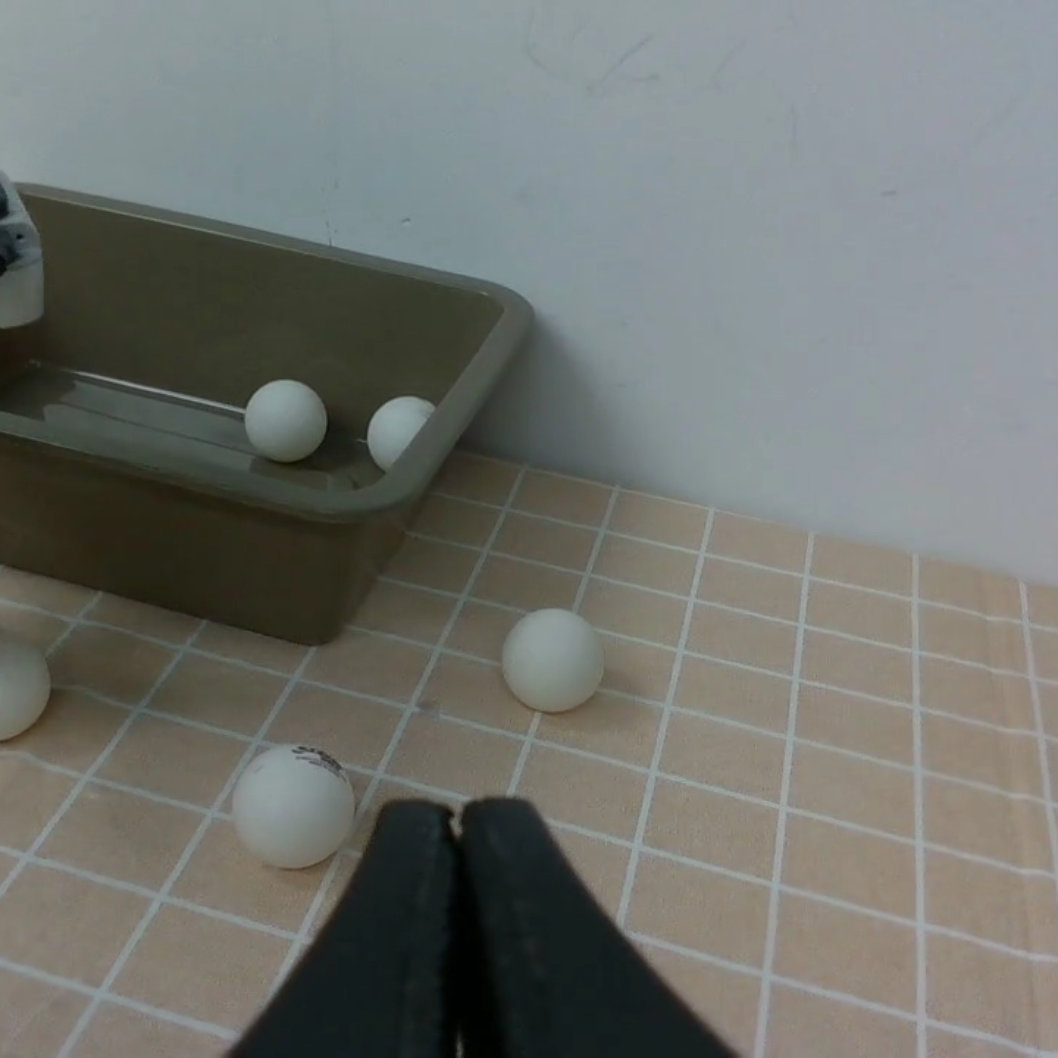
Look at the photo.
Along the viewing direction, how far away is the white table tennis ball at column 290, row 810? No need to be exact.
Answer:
It's 42 cm away.
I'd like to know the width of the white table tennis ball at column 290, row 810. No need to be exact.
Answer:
About 4 cm.
